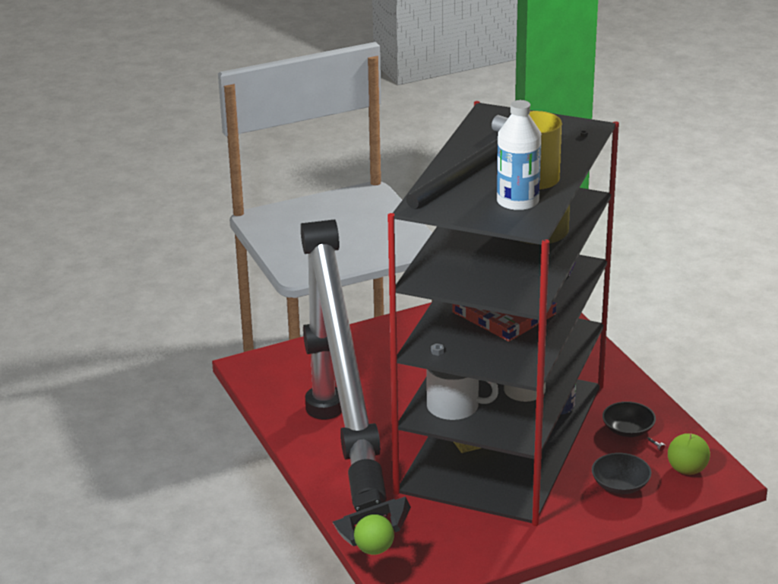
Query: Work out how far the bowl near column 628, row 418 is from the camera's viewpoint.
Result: about 3.2 m
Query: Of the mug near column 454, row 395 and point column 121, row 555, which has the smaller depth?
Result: the mug near column 454, row 395
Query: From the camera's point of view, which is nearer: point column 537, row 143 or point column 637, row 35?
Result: point column 537, row 143
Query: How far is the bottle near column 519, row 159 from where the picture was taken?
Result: about 2.7 m
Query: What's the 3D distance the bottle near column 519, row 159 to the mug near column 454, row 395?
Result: about 0.5 m
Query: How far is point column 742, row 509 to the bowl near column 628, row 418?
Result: about 1.0 m
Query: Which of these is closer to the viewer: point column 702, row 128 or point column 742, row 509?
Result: point column 742, row 509
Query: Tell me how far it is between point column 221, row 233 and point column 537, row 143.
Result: about 2.6 m
